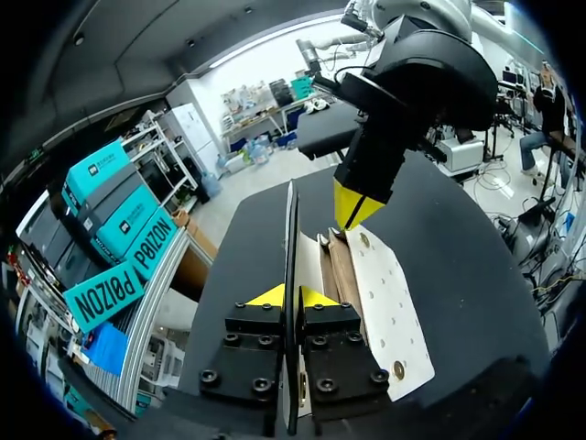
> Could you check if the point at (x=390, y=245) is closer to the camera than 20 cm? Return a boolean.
false
